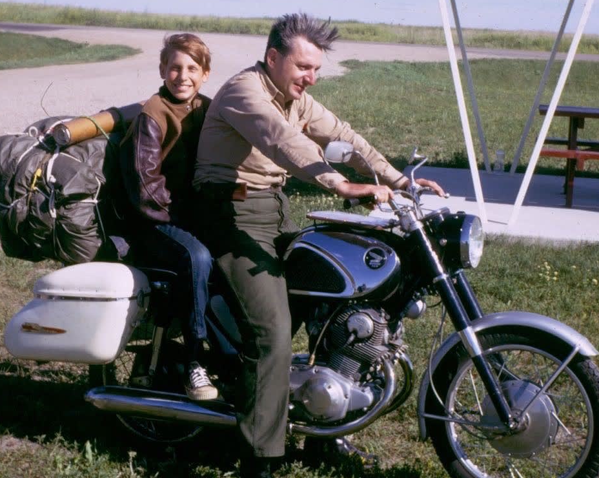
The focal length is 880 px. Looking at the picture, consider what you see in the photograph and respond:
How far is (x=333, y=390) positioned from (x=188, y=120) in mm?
1414

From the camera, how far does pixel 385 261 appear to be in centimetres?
344

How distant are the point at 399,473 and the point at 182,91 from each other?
1.99 metres

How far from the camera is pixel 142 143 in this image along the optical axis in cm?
378

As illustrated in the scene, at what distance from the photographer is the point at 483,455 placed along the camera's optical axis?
144 inches

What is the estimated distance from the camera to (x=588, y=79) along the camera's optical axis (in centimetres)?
2699

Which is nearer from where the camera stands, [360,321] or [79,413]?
[360,321]

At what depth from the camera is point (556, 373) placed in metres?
3.30

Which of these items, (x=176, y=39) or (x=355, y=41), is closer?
(x=176, y=39)

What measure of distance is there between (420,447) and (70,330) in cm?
173

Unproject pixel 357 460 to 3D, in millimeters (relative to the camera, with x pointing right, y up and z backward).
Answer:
(267, -1025, -4029)

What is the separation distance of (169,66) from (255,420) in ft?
5.55

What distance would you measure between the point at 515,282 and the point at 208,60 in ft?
10.9

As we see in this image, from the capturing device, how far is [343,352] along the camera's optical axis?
3.54 metres

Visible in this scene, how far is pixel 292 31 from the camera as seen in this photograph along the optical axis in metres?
3.59

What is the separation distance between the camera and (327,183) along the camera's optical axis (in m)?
3.26

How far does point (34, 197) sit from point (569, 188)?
21.4ft

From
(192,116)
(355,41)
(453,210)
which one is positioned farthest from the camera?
(355,41)

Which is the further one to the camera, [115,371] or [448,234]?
[115,371]

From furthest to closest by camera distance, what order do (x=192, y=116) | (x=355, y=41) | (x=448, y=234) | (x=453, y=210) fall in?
(x=355, y=41), (x=453, y=210), (x=192, y=116), (x=448, y=234)

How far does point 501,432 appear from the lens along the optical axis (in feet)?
11.3

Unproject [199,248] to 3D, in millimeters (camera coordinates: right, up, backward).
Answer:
(-417, -39, -3672)

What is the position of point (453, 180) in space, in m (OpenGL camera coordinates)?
(1.79, 0.68, -10.17)
